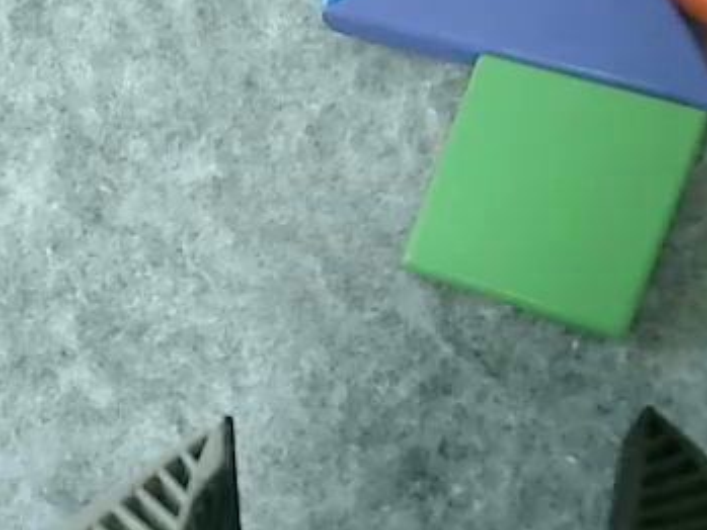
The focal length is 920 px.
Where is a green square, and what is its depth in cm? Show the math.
Location: (558, 183)
Opposite edges: (443, 153), (666, 228)
Size in the image = √((666 − 443)² + (228 − 153)²) = 235 px
Physical size ≈ 3.0 cm
Distance = focal length × physical size / size in the image = 920 × 3.0 / 235 = 11.7 cm
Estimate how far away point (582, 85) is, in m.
0.123
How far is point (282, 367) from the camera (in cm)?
14.2
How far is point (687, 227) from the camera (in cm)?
12.9
